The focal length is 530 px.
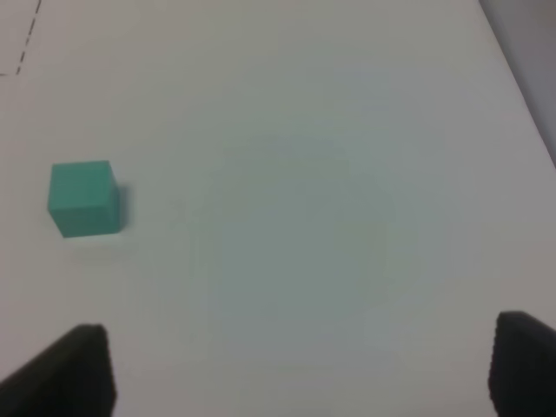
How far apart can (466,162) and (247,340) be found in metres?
0.250

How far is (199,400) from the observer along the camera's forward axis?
1.126 feet

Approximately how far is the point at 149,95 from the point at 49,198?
15.8cm

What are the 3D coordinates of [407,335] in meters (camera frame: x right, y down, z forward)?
(0.089, 0.089, 0.374)

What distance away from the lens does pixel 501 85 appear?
53.0cm

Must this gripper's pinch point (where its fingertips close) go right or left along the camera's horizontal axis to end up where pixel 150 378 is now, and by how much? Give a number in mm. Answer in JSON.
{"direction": "left", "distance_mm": 87}

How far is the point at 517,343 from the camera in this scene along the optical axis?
0.107m

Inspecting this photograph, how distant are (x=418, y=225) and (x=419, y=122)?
116 millimetres

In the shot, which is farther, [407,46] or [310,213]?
[407,46]

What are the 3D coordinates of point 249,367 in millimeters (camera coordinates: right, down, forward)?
(-20, 106, 356)

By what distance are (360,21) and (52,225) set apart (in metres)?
0.380

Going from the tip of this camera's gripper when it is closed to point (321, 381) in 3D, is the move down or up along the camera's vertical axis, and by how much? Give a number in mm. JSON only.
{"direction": "down", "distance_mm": 85}

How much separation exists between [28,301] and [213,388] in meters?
0.145

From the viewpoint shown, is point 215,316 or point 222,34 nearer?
point 215,316

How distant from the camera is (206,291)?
38.6cm

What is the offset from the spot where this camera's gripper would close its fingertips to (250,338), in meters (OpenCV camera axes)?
(-0.023, 0.060, 0.248)

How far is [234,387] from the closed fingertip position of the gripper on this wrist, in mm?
247

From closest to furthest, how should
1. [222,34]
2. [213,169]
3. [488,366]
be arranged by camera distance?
1. [488,366]
2. [213,169]
3. [222,34]

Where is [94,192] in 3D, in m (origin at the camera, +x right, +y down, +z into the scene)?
(-0.135, -0.012, 0.386)

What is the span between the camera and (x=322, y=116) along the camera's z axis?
0.491 metres

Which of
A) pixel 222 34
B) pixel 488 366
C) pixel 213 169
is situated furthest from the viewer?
pixel 222 34

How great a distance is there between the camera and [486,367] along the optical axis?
363 mm

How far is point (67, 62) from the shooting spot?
0.515 m

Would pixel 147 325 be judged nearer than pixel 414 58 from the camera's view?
Yes

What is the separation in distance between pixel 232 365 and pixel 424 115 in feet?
0.960

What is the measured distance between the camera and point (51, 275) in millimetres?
387

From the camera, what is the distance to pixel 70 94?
491 mm
